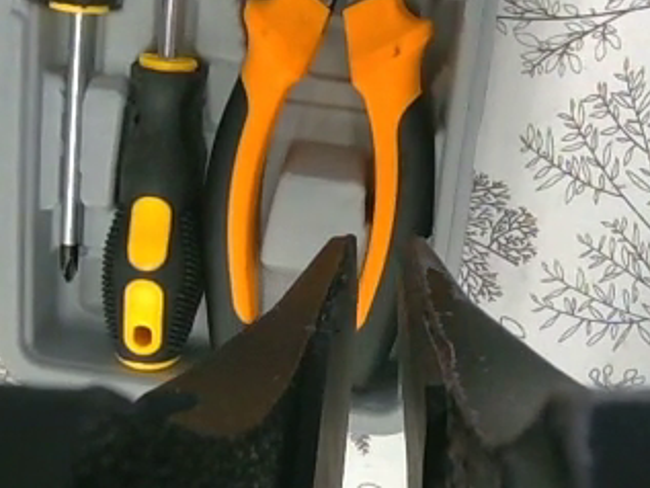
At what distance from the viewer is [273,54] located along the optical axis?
19.0 cm

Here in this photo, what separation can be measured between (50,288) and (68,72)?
6.1 cm

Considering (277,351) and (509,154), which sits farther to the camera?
(509,154)

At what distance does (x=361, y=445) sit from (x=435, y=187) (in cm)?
9.4

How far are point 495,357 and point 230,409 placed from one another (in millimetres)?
31

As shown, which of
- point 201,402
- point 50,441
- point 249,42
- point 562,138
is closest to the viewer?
point 50,441

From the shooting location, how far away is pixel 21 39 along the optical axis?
19.5 cm

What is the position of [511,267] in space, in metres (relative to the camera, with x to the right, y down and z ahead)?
(0.054, 0.007, 0.229)

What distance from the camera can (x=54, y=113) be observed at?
206mm

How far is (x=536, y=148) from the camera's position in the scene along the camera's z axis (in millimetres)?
216

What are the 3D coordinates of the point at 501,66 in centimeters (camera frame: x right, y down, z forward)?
(4.7, -4.8, 21.0)

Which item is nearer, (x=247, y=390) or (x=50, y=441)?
(x=50, y=441)

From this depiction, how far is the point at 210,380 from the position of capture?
0.278 feet

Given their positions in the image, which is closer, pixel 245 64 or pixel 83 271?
pixel 245 64

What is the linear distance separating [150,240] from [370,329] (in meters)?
0.06

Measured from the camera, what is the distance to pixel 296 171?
0.21m

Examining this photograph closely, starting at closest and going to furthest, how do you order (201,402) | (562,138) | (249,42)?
1. (201,402)
2. (249,42)
3. (562,138)

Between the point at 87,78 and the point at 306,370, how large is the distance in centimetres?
14.3

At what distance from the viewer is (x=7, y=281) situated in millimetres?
218

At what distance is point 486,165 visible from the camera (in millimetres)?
220

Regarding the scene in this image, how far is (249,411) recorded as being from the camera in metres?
0.07

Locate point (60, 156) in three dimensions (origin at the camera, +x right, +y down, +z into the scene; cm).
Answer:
(-6.8, -2.3, 21.0)

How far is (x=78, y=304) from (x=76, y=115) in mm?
57
